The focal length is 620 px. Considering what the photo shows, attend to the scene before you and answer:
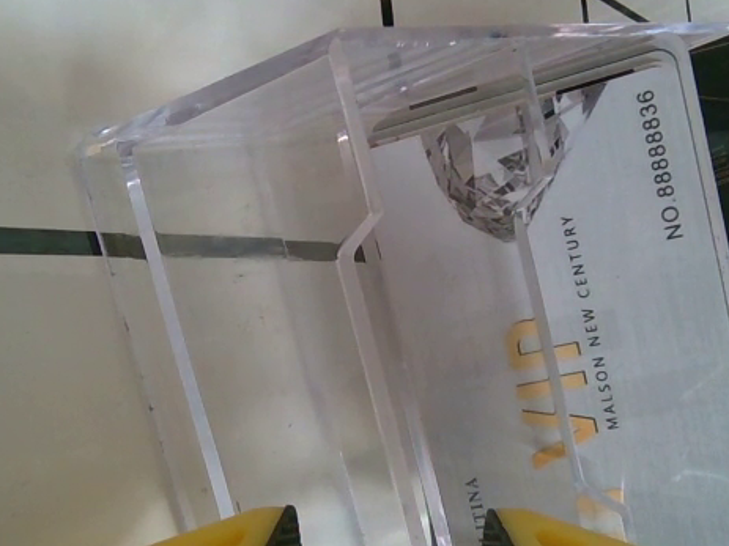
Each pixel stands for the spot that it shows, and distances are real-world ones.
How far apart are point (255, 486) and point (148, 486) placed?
2.0 cm

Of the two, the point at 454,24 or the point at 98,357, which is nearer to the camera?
the point at 98,357

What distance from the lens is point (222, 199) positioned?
0.118m

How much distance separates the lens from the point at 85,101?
0.105m

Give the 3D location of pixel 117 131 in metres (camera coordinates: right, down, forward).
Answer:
(-0.042, -0.024, 0.107)

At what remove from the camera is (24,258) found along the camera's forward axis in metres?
0.095

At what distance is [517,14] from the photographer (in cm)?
19.4

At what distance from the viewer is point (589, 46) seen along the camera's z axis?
10.7 cm

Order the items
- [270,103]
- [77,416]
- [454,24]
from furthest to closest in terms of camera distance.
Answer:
[454,24], [270,103], [77,416]

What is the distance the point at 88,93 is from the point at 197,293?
0.037m

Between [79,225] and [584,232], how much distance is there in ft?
0.276

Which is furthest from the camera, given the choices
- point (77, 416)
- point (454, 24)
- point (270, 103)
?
point (454, 24)

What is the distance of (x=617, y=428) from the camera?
108 millimetres

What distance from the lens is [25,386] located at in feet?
0.302

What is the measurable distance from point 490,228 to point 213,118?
0.055 meters

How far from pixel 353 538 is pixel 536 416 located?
0.046 m

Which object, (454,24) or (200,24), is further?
(454,24)

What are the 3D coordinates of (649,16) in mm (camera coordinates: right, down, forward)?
(119, -107, 262)

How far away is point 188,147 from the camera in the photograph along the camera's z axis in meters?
0.115

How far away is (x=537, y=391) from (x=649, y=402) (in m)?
0.019

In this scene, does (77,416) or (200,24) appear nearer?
(77,416)

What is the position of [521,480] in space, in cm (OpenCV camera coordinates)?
(2.9, 3.9, 11.2)

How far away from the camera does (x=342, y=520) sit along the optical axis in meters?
0.124
